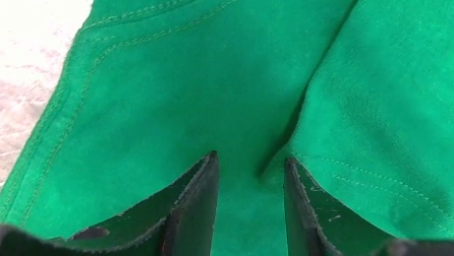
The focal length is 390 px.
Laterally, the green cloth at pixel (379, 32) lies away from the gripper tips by 4.9 centimeters right.
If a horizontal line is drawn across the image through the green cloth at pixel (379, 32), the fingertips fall below it.
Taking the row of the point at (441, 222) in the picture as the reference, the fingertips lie above it.
